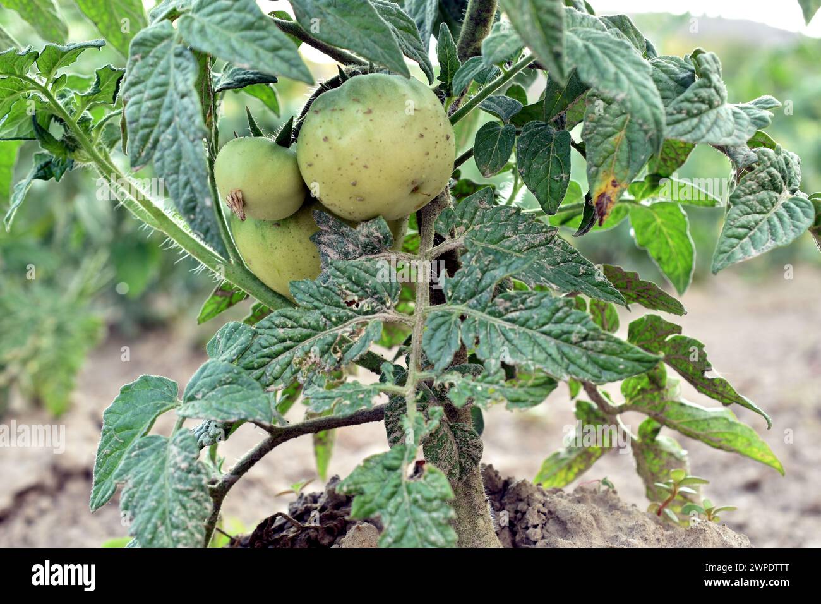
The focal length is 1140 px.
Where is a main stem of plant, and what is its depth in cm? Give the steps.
Pixel: (472, 477)
Edge pixels: (420, 211), (475, 546)
Apparent size = sqrt((475 - 420)^2 + (546 - 211)^2) = 339 px
Real size ≈ 14.5 cm
Distance from the camera = focal length * real size / apparent size = 1140 * 14.5 / 339 = 48.8 cm
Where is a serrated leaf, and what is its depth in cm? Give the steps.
Pixel: (170, 124)
Edge pixels: (145, 29), (218, 251)
Apparent size = sqrt((218 - 145)^2 + (251 - 29)^2) = 234 px
Real size ≈ 8.0 cm
Distance from the camera = focal length * real size / apparent size = 1140 * 8.0 / 234 = 39.0 cm
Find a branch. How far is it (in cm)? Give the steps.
Pixel: (275, 442)
Edge pixels: (211, 496), (385, 406)
Apparent size = sqrt((385 - 211)^2 + (496 - 406)^2) = 196 px
Real size ≈ 8.2 cm
Distance from the camera = focal length * real size / apparent size = 1140 * 8.2 / 196 = 47.7 cm
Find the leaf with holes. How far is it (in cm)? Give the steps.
Pixel: (686, 359)
Edge pixels: (635, 320), (770, 426)
Apparent size = sqrt((770 - 635)^2 + (426 - 320)^2) = 172 px
Real size ≈ 7.7 cm
Distance from the camera = focal length * real size / apparent size = 1140 * 7.7 / 172 = 51.0 cm
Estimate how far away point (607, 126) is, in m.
0.418
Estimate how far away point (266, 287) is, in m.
0.493
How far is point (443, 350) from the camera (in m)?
0.409
